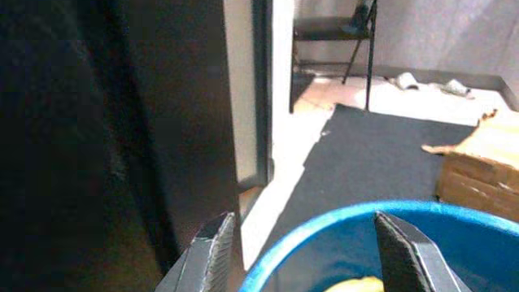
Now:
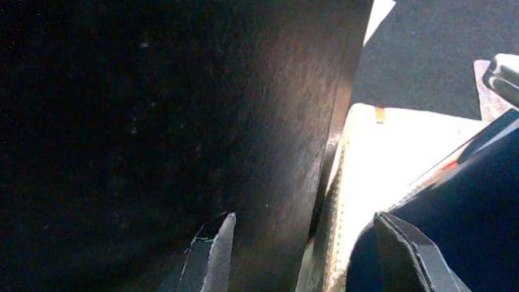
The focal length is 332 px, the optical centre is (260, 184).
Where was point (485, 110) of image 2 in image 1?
hidden
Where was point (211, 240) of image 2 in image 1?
on the gripper
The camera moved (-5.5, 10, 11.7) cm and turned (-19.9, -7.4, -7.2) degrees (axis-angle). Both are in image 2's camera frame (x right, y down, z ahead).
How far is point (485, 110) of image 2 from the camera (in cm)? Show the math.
Same point in image 1: hidden, so can't triangulate
Depth by eye ≈ 71.8 cm
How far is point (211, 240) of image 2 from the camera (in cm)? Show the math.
Same point in image 1: it moves with the camera, so can't triangulate
Depth by eye ≈ 9.0 cm
